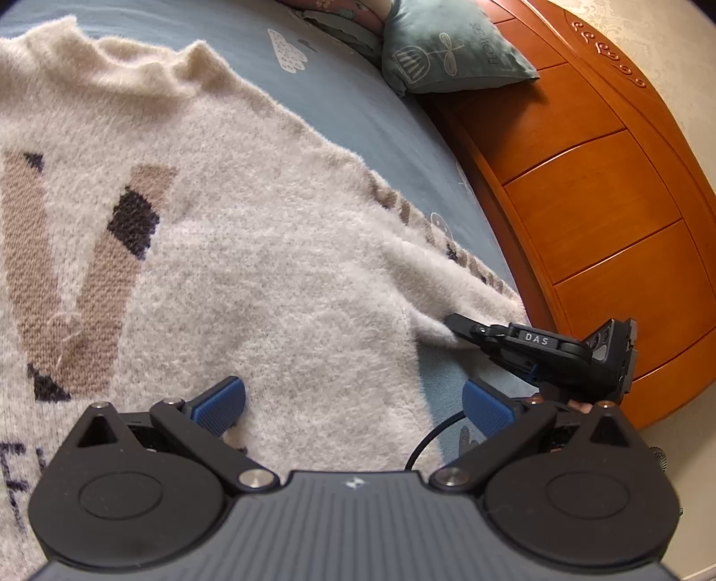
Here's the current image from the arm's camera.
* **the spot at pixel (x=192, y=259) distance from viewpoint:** 149 millimeters.
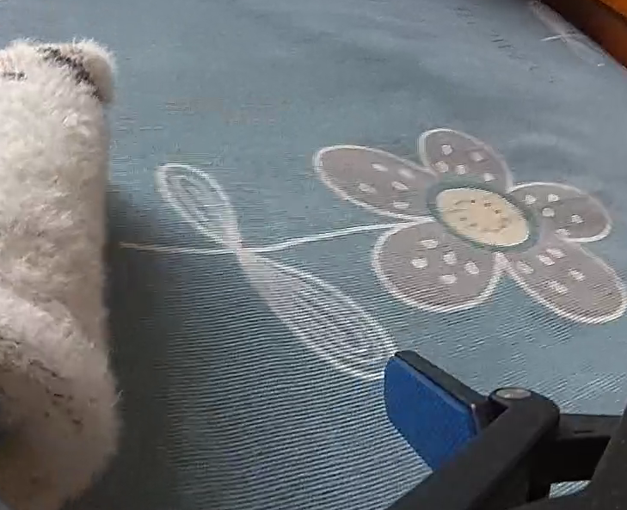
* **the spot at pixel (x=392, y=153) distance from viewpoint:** 327 millimeters.
